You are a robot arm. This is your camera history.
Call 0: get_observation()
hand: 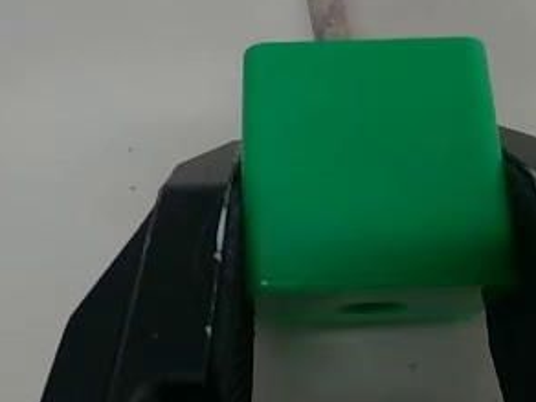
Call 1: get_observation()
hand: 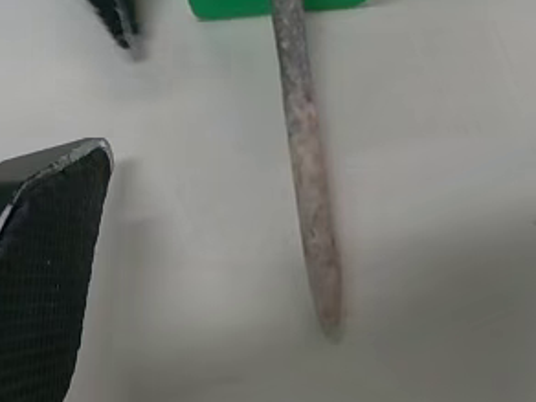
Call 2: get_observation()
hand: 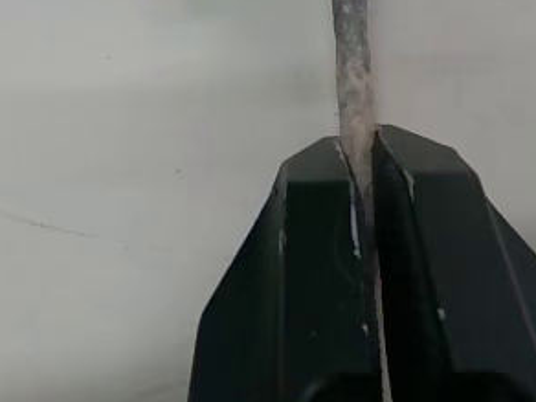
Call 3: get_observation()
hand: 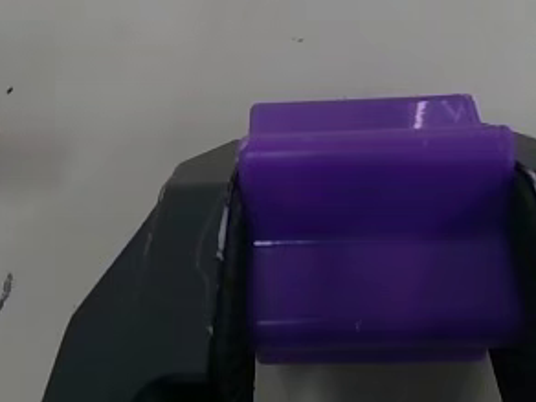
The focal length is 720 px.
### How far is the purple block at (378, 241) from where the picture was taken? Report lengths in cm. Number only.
8.1

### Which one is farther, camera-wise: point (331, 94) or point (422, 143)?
point (331, 94)

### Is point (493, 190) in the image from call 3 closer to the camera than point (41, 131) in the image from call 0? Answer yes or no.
yes

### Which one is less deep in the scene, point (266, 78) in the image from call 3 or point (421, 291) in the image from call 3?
point (421, 291) in the image from call 3

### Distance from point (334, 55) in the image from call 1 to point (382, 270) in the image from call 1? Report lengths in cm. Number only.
3.5

